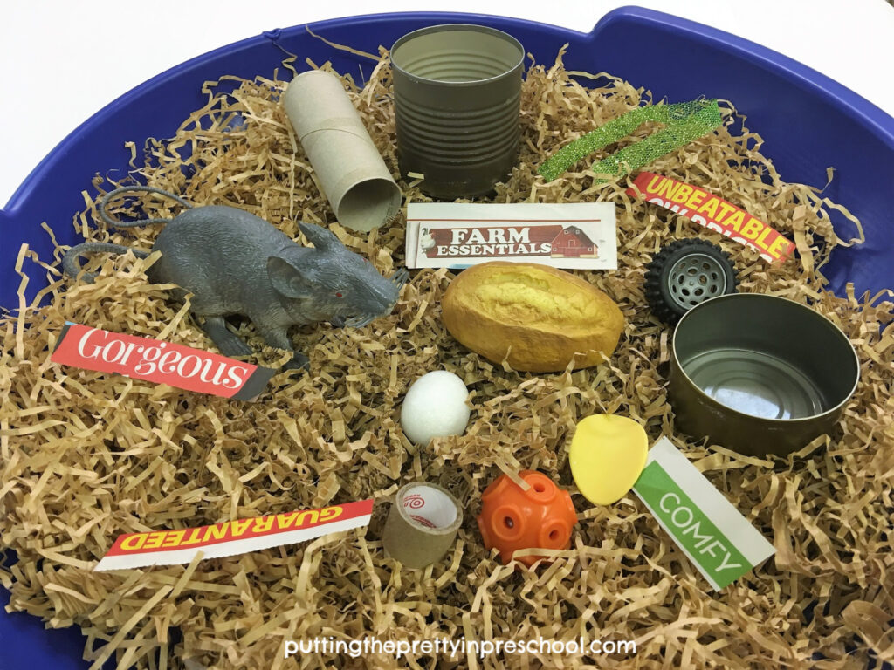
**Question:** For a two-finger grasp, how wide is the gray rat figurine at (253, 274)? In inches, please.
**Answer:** 3.0 in.

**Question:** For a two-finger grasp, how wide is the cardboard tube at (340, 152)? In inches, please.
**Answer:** 1.6 in.

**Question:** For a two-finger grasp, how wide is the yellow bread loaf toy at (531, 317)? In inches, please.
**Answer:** 2.3 in.

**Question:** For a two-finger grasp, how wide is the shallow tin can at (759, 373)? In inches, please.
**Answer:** 4.2 in.

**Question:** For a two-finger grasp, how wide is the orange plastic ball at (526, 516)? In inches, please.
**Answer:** 1.9 in.

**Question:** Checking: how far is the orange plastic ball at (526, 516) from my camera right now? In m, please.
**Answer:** 0.457 m.

